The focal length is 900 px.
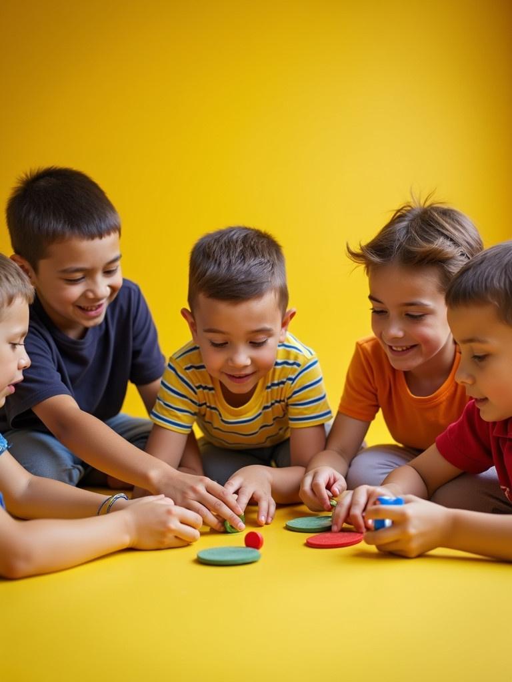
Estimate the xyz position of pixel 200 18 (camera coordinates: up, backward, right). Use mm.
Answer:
(1057, -2934, -182)

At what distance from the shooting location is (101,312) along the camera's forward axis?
6.40 ft

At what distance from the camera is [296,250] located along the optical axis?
308cm

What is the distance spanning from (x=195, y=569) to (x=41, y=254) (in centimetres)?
83

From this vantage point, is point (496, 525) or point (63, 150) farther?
point (63, 150)

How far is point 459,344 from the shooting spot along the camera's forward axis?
1376 mm

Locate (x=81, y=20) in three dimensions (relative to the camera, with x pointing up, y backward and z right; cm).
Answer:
(102, -285, -56)

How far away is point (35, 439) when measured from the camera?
6.52 ft

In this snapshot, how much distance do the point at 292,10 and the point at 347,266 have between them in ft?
2.87

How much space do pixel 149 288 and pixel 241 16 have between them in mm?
951

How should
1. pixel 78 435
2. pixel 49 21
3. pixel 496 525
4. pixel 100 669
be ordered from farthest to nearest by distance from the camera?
pixel 49 21
pixel 78 435
pixel 496 525
pixel 100 669

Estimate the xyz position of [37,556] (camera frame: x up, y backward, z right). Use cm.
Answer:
(-31, -130, -32)

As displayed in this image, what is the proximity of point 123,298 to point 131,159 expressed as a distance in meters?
0.96

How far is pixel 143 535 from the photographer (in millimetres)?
1446

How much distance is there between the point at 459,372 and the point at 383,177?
1.82m

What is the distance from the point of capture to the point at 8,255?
2.75 m

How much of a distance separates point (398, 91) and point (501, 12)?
43 centimetres

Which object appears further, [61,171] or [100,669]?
[61,171]

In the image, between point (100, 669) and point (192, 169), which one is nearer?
point (100, 669)

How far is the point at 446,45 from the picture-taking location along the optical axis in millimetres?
3055

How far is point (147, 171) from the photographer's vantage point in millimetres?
2955

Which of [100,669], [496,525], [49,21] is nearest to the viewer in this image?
[100,669]

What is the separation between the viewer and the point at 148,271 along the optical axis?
2984mm
